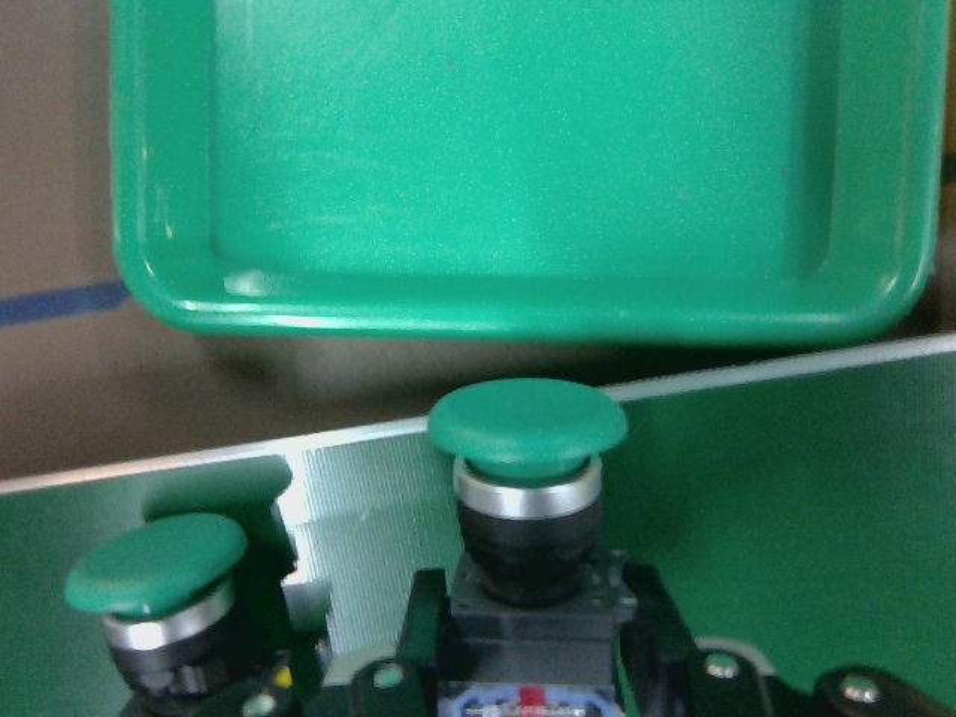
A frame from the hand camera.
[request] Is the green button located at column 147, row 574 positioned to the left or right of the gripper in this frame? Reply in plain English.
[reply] To center on the green button located at column 147, row 574, the arm must translate left.
